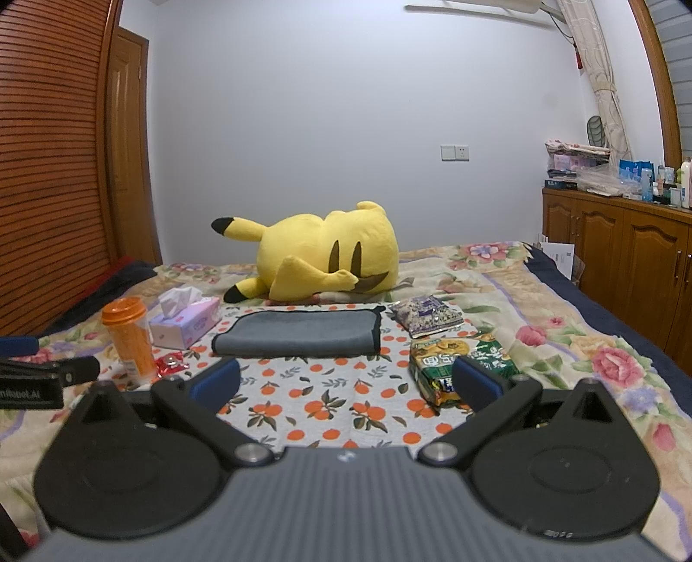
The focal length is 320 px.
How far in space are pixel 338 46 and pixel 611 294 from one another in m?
2.057

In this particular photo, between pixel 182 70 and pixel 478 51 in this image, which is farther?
pixel 182 70

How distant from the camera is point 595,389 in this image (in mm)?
65

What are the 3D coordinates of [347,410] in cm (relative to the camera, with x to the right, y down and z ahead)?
(0.1, 16.5, 40.0)

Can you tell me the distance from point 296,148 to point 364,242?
1.272 metres

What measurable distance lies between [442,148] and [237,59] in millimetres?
1456

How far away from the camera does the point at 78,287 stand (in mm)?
782

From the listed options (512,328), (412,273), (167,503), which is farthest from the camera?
(412,273)

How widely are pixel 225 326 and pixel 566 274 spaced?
172.0 cm

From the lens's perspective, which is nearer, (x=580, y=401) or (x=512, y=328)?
(x=580, y=401)

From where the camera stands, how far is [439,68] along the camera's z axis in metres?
1.584

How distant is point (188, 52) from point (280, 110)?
35.89 inches

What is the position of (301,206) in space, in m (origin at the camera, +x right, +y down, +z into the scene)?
(-0.285, -0.482, 1.922)

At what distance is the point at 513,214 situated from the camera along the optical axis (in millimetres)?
1830

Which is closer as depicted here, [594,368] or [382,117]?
[594,368]

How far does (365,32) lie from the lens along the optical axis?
153.8 cm

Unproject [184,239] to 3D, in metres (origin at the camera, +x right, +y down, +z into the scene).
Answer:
(-1.148, -0.321, 2.029)

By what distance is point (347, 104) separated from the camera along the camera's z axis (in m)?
1.705

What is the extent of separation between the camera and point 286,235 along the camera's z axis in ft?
2.776

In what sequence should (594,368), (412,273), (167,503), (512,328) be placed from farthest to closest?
(412,273) > (512,328) > (594,368) > (167,503)

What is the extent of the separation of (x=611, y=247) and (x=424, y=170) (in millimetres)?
1158

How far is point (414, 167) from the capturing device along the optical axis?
70.93 inches

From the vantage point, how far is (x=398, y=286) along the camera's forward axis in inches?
35.94
